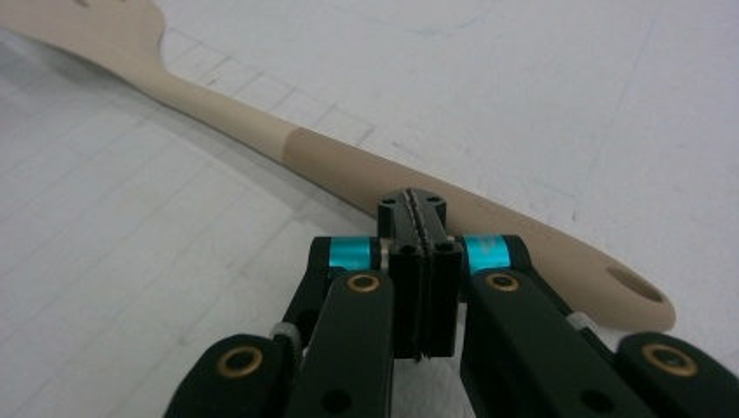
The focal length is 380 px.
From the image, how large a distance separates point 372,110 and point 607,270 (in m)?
0.097

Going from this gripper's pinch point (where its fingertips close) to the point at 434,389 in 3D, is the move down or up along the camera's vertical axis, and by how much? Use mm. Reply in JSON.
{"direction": "down", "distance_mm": 39}

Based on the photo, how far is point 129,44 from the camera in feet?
0.561

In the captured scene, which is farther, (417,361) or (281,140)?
(281,140)

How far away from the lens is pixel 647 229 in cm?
11.9

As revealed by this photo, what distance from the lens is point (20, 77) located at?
6.41 inches

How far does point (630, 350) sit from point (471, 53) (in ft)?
0.475

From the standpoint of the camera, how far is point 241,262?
115 mm

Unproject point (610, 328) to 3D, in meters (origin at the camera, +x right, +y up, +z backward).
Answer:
(0.058, -0.029, -0.091)

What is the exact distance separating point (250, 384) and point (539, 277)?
0.191 feet

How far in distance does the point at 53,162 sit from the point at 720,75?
26.6 centimetres

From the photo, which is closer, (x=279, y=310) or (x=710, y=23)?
(x=279, y=310)

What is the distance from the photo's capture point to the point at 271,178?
0.132 metres

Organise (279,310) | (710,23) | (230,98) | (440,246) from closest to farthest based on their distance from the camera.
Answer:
(440,246) → (279,310) → (230,98) → (710,23)

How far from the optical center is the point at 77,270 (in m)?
0.114

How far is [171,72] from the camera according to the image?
0.164m

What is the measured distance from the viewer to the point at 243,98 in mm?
154

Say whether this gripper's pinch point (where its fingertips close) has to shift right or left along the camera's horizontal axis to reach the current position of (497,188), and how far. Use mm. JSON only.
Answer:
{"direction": "right", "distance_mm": 35}

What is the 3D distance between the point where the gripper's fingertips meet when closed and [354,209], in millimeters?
15

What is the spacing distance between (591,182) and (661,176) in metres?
0.025

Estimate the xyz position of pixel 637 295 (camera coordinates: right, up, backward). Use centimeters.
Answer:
(6.2, -2.0, -8.8)

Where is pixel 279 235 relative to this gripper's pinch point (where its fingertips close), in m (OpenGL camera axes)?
(-0.037, -0.002, -0.007)

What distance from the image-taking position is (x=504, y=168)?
5.24 inches

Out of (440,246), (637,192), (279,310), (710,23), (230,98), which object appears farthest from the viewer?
(710,23)

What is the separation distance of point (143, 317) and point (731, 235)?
178 millimetres

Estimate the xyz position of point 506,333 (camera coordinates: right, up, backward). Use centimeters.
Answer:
(2.0, -1.9, -5.6)

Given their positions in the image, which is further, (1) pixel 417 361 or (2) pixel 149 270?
(2) pixel 149 270
